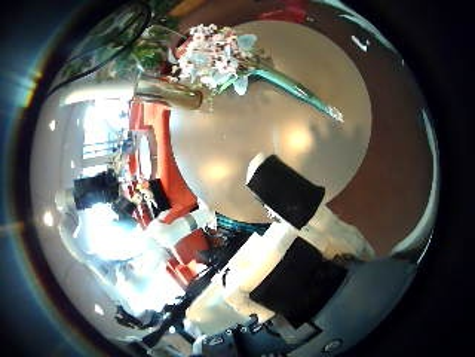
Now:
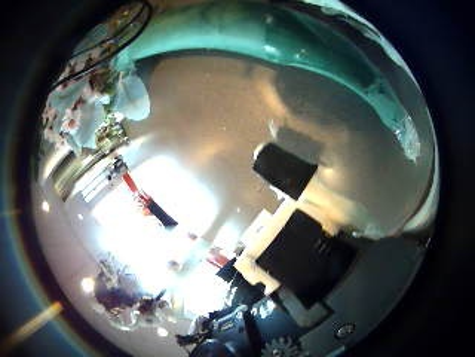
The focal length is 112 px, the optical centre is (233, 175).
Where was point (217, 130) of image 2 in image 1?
[274, 108]
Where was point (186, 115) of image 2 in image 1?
[264, 101]
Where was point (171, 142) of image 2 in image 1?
[248, 108]
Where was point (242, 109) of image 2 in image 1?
[284, 104]
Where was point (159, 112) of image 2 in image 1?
[249, 96]
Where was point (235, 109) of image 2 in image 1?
[282, 104]
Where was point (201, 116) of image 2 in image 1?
[270, 103]
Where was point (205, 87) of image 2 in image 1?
[275, 95]
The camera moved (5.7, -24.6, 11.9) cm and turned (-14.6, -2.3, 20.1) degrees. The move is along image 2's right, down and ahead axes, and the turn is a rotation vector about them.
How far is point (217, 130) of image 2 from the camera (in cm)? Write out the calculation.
Same point in image 1: (274, 108)
Lens distortion: too large to triangulate
Depth by eye ~ 9.8 cm
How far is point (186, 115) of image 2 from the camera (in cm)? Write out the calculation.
Same point in image 1: (264, 101)
Lens distortion: too large to triangulate
Depth by eye ~ 10.3 cm
